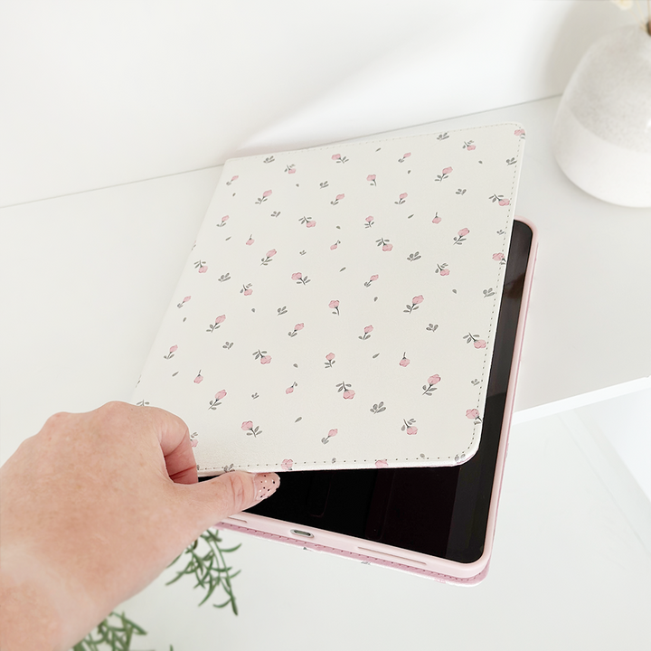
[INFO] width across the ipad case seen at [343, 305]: 22.3 centimetres
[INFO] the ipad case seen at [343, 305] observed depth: 51.9 centimetres
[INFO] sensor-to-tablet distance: 50.8 centimetres
